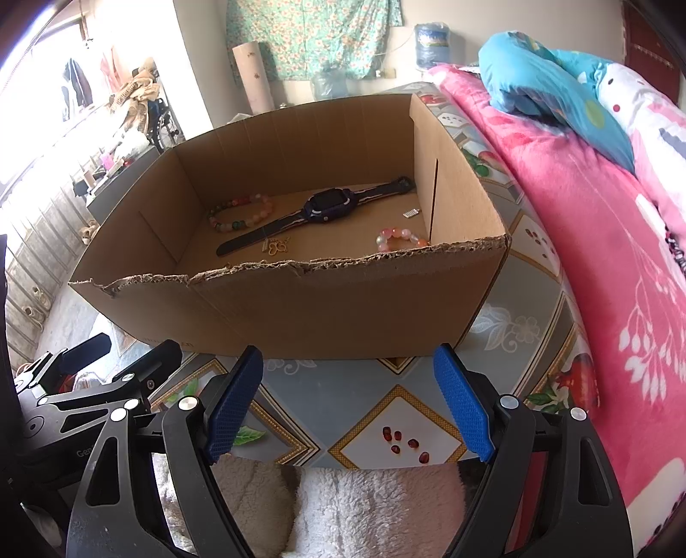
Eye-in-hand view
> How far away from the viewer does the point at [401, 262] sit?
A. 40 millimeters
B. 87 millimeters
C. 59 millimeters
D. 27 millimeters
B
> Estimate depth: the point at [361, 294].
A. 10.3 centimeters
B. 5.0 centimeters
A
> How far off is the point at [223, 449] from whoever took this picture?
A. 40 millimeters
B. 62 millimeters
B
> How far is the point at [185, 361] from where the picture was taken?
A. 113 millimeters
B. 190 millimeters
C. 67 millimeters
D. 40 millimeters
B
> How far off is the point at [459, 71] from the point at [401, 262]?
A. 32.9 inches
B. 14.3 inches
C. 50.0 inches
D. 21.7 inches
A
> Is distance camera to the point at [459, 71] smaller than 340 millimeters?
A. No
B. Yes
A
